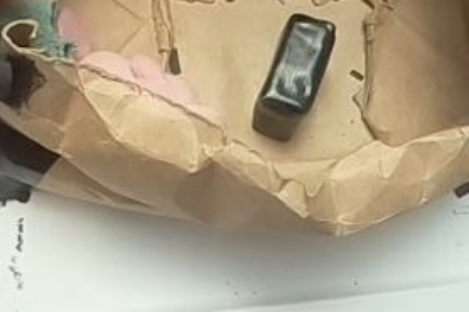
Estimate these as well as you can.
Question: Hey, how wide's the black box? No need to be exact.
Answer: 23 millimetres or so.

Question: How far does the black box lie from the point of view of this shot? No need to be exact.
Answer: It's about 246 millimetres away.

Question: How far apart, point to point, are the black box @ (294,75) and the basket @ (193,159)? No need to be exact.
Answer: Straight line: 103 millimetres.

